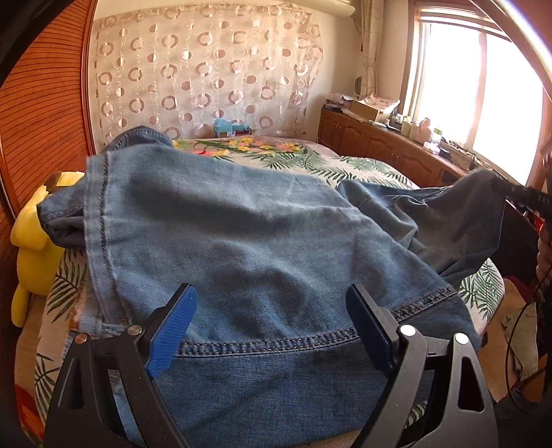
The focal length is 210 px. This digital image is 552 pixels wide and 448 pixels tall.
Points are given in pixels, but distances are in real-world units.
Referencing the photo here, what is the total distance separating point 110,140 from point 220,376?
2220 millimetres

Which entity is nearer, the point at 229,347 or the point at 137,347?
the point at 137,347

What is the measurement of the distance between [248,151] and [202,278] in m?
1.14

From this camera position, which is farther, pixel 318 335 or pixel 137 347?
pixel 318 335

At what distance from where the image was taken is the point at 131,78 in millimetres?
1193

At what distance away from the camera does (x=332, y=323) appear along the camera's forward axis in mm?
132

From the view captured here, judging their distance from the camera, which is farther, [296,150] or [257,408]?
[296,150]

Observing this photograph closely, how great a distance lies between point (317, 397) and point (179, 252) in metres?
0.14

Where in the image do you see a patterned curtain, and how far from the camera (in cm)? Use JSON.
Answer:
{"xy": [207, 76], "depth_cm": 147.2}

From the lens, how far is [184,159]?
0.546 ft

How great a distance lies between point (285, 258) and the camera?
0.575ft

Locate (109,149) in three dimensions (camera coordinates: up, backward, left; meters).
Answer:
(0.138, -0.263, 0.271)

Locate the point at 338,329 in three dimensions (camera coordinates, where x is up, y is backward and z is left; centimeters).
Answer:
(-6.6, -12.8, -4.6)

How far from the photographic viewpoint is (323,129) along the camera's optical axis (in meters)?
2.09

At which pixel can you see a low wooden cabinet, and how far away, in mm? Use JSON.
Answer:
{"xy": [380, 145], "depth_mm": 1461}

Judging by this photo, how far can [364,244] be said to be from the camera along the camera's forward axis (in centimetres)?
18.7

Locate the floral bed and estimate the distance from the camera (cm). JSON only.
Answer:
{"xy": [311, 162], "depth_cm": 41.4}

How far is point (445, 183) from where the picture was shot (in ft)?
3.25

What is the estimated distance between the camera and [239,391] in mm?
92

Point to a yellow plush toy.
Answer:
(31, 234)

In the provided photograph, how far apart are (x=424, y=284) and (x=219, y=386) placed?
0.540 feet
